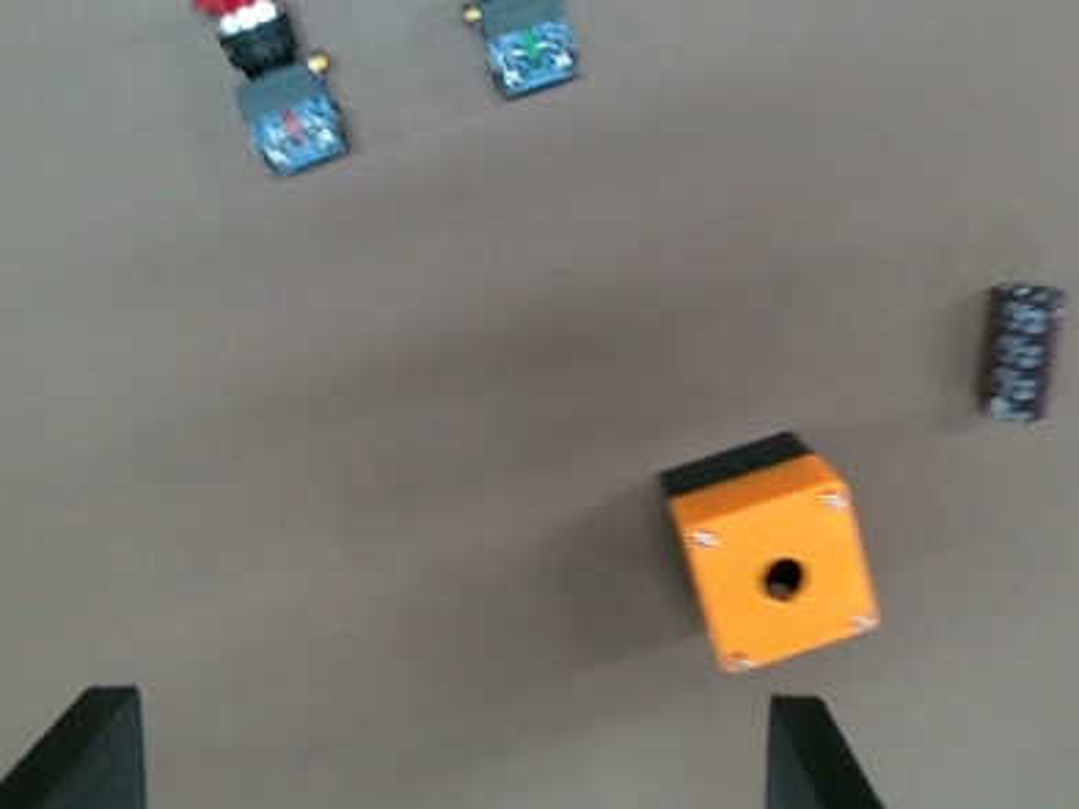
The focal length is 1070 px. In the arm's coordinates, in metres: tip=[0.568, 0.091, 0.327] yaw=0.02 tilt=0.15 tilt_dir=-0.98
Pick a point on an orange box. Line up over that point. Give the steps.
Orange box: at (777, 568)
Spot straight below the gripper: (443, 292)
Error right in the image ~ 0.148 m
Error up in the image ~ -0.126 m
Image right, in the arm's axes = (cos(yaw), sin(yaw)) = (cos(0.02), sin(0.02)) = (1.000, 0.020)
Image up, in the arm's axes = (-sin(yaw), cos(yaw)) = (-0.020, 1.000)
Move = error right * image right + error up * image up = 0.148 * (1.000, 0.020) + (-0.126) * (-0.020, 1.000) = (0.151, -0.123) m
Goal = tip + move = (0.568, 0.091) + (0.151, -0.123) = (0.719, -0.032) m
Distance to move = sqrt(0.151**2 + (-0.123)**2) = 0.195 m
Lined up before moving (within 0.02 m)? 0.195 >= 0.02, so no
